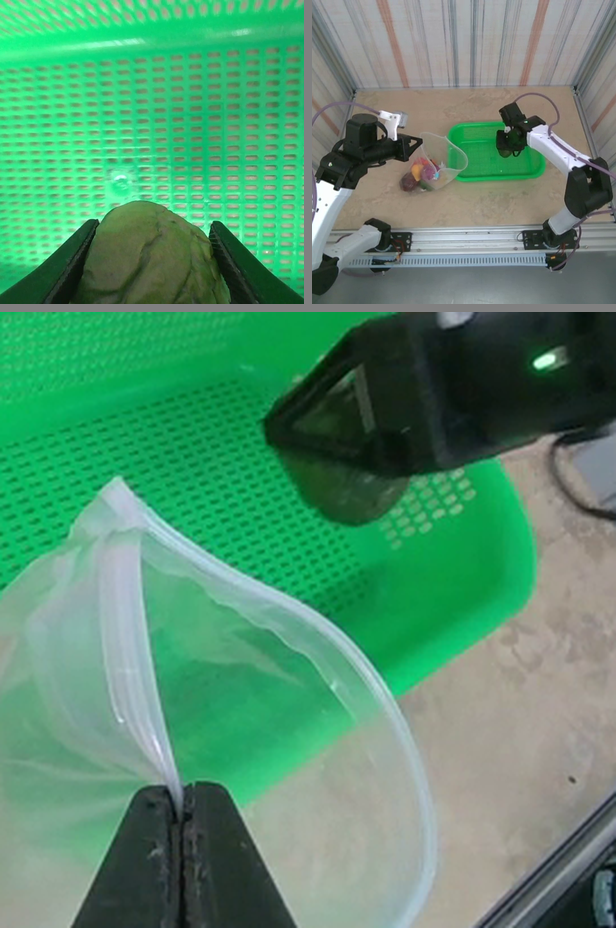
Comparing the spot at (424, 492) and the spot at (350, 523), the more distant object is the spot at (424, 492).
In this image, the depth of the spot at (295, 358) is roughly 58.8 cm.
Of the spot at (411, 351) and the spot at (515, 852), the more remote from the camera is the spot at (515, 852).
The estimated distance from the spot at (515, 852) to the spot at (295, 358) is 34.5 cm.
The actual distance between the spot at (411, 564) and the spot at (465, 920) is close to 21.3 cm.
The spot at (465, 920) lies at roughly 54.8 cm from the camera.
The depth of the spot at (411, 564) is 59.0 cm.
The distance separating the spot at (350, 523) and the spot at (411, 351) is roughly 10.4 cm.
